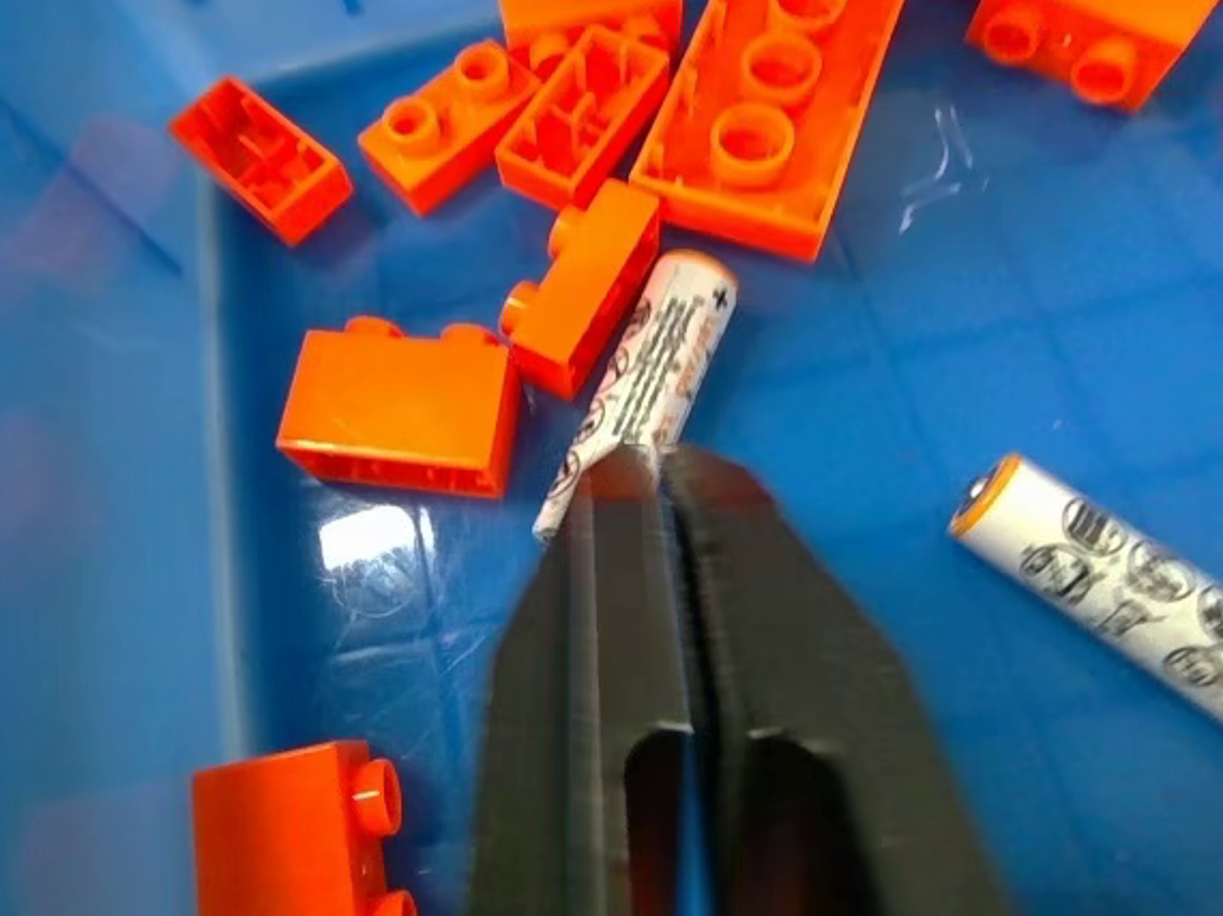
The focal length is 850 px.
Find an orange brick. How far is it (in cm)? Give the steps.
Position in the image: (749, 142)
Opposite edges: (688, 45), (865, 105)
Span in the image = sqrt((865 - 688)^2 + (105 - 45)^2) = 187 px
True span: about 3.2 cm
Depth = focal length * true span / span in the image = 850 * 3.2 / 187 = 14.5 cm
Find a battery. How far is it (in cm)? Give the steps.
Position in the image: (1050, 539)
Opposite edges: (1081, 626), (1144, 534)
Span in the image = sqrt((1144 - 1081)^2 + (626 - 534)^2) = 112 px
True span: about 1.5 cm
Depth = focal length * true span / span in the image = 850 * 1.5 / 112 = 11.4 cm
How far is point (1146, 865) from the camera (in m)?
0.11
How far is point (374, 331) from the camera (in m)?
0.14
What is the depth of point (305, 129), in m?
0.17
